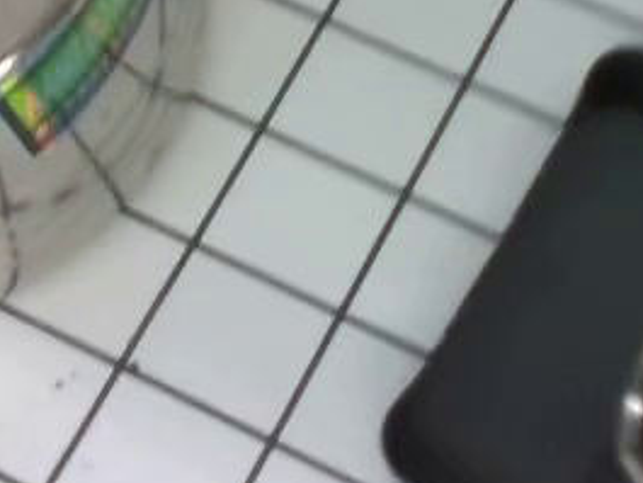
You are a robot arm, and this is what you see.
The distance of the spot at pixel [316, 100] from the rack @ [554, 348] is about 0.103 m.
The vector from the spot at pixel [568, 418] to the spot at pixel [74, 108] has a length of 0.157 m.
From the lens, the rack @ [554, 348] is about 0.407 m away.
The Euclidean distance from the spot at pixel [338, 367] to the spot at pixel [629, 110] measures 0.111 m.
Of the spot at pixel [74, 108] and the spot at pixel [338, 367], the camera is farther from the spot at pixel [338, 367].
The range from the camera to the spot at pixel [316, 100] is 0.440 m.
